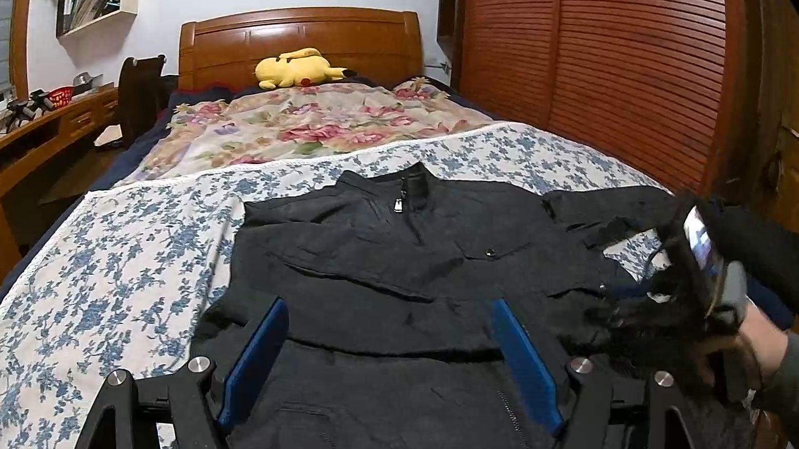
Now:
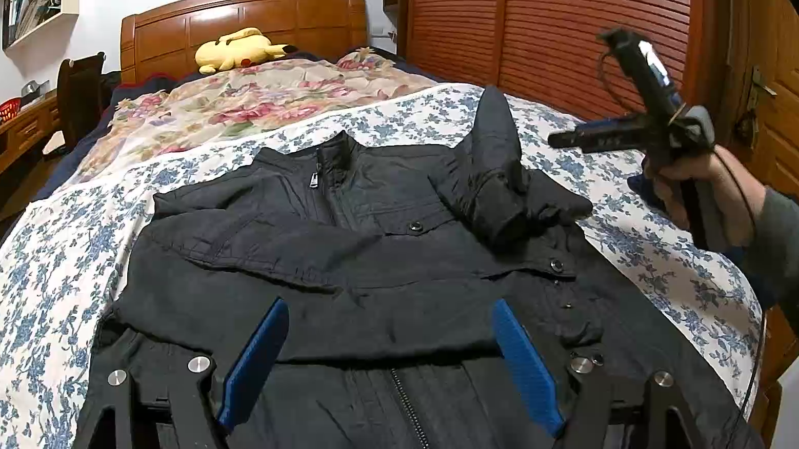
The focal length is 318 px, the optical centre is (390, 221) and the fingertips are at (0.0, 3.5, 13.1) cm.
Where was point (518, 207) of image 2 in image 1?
[576, 240]
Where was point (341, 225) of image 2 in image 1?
[427, 246]
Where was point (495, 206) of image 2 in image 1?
[562, 239]
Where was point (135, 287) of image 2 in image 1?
[241, 286]
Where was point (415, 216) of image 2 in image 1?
[489, 243]
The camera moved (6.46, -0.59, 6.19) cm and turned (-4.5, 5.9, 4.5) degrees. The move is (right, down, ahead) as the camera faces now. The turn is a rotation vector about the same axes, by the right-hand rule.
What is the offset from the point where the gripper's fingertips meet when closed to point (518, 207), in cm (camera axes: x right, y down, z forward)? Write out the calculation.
In image 1: (576, 240)
Lens distortion: too large to triangulate
Depth by eye ≈ 27.6 cm
Right of the camera ≈ 11.8 cm
Down from the camera ≈ -1.3 cm
Offset = (right, down, depth) − fingertips = (11.8, -1.3, 27.6) − (0.0, 3.5, 13.1) = (11.8, -4.8, 14.5) cm
Between the fingers? no
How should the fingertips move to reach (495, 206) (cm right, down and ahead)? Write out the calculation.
In image 1: (562, 239)
Lens distortion: too large to triangulate
Depth by eye ≈ 29.0 cm
Right of the camera ≈ 9.9 cm
Down from the camera ≈ -1.4 cm
Offset = (right, down, depth) − fingertips = (9.9, -1.4, 29.0) − (0.0, 3.5, 13.1) = (9.9, -4.9, 15.9) cm
Between the fingers? no
